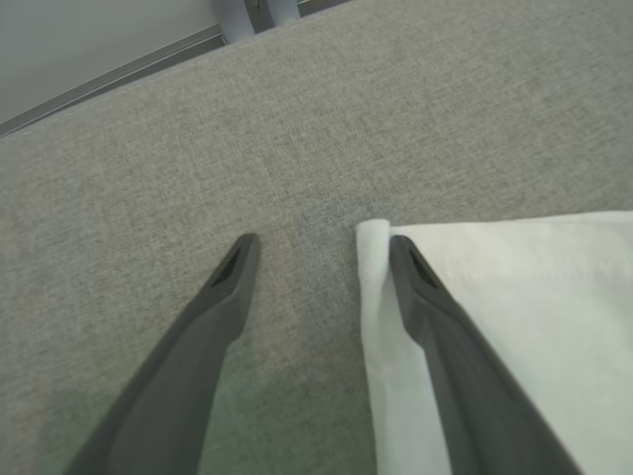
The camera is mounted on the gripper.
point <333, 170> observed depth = 10.9 cm.
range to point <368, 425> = 9.2 cm.
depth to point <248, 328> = 9.6 cm.
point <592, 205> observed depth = 10.7 cm.
